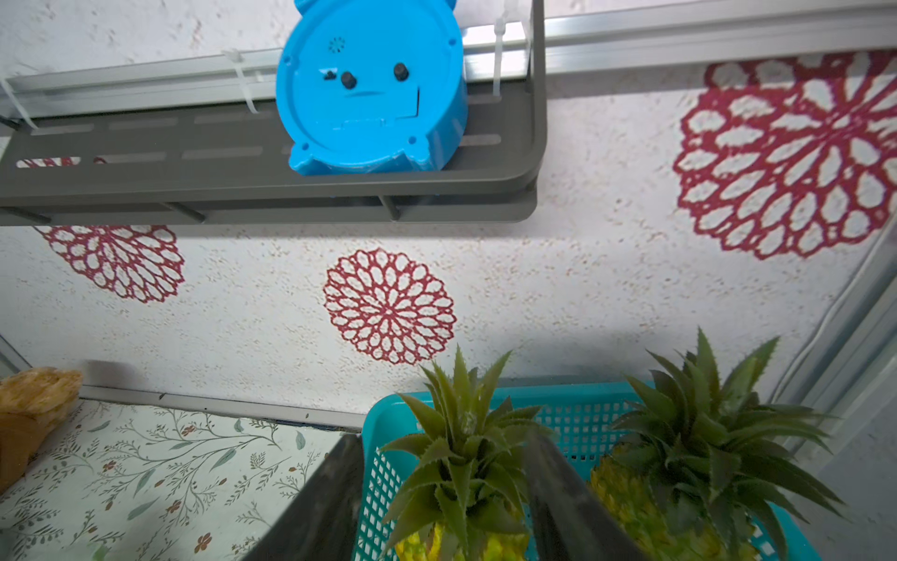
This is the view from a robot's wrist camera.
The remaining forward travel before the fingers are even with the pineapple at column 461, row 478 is 1.8 in.
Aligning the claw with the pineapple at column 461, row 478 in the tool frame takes 0.3 in to the right and 3.3 in down.
